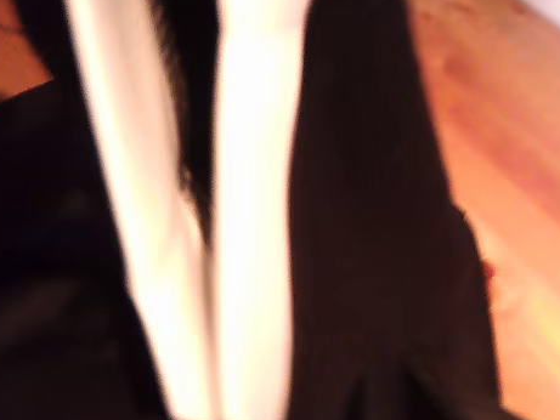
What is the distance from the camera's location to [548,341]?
0.295 metres

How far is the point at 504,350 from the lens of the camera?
0.287 metres

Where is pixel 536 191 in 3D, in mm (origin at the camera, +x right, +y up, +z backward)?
(180, 13, -380)

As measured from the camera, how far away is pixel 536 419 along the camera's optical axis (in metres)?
0.262

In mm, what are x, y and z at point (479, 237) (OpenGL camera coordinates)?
(126, -17, -341)

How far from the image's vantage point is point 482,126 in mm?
421

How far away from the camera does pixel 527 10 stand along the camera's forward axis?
569mm

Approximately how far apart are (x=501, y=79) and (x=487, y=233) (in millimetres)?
189

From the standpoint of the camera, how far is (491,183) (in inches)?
14.86

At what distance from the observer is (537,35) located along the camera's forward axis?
536mm

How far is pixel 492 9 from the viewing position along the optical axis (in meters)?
0.558

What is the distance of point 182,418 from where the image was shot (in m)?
0.089

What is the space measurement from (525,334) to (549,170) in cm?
15.5

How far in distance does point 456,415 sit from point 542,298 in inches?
10.18

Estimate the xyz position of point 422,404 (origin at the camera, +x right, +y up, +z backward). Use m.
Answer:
(0.028, -0.039, -0.106)
